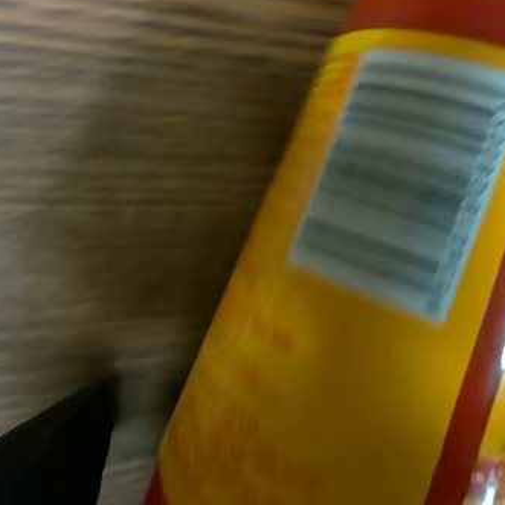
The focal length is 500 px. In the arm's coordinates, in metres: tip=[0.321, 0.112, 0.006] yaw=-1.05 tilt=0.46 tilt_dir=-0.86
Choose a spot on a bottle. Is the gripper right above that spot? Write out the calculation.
Bottle: at (368, 397)
Spot straight below the gripper: (267, 357)
Offset right in the image ~ -0.003 m
Offset up in the image ~ 0.023 m (as if seen from straight overhead; perspective puts the point's pixel below the landing spot)
Image right, in the arm's axes = (cos(yaw), sin(yaw)) = (cos(-1.05), sin(-1.05)) = (0.498, -0.867)
Image up, in the arm's axes = (-sin(yaw), cos(yaw)) = (0.867, 0.498)
Move = offset right * image right + offset up * image up = -0.003 * (0.498, -0.867) + 0.023 * (0.867, 0.498) = (0.018, 0.014) m
New position = tip + move = (0.321, 0.112) + (0.018, 0.014) = (0.339, 0.126) m
Length of the move = sqrt(0.018**2 + 0.014**2) = 0.023 m
Lined up (within 0.02 m)? 0.023 >= 0.02, so no
